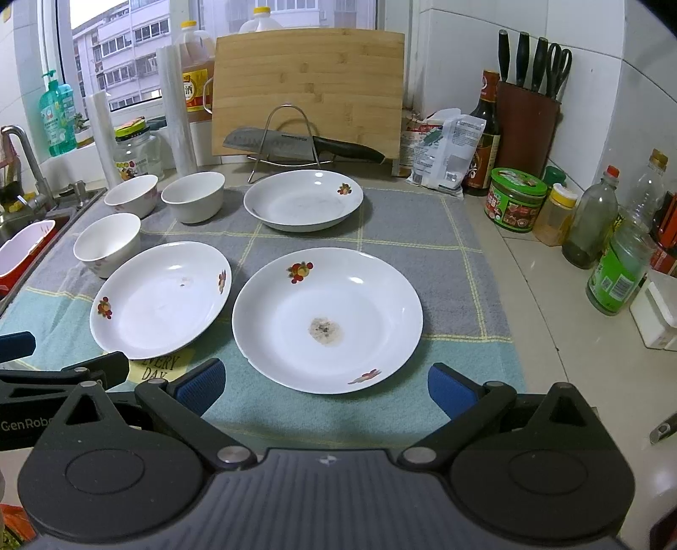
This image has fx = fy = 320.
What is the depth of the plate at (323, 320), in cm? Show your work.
Physical span ≈ 18.0 cm
Opposite edges: (232, 320), (422, 320)
Span in the image = 422 - 232 = 190 px
Depth = focal length * physical span / span in the image = 320 * 18.0 / 190 = 30.3 cm
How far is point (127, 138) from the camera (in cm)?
50.2
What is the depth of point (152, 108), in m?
0.63
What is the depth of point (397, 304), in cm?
32.0
